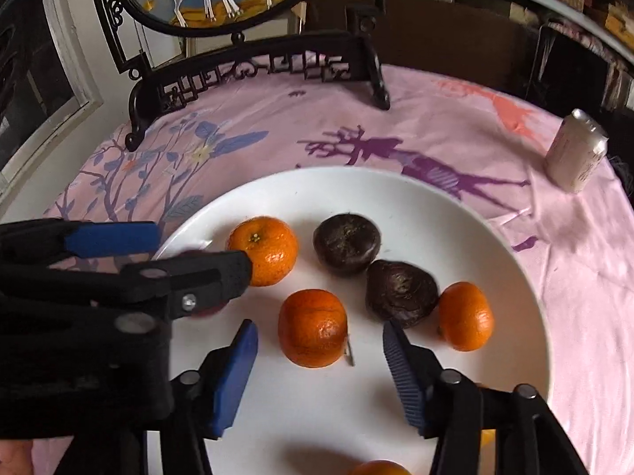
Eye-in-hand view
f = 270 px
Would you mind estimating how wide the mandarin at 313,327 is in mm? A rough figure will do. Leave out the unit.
33
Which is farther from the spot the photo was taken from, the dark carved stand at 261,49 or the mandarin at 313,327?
dark carved stand
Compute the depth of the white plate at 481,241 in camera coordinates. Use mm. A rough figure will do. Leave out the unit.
155
